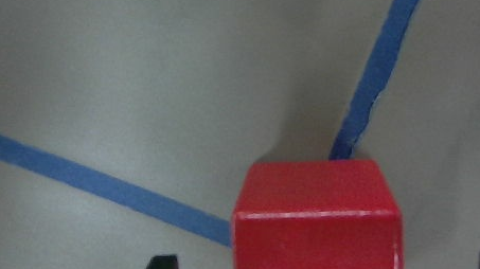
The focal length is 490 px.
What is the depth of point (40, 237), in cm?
19.9
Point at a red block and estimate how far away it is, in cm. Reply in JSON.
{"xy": [319, 229], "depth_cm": 14.0}
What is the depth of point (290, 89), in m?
0.185
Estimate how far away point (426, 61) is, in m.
0.180
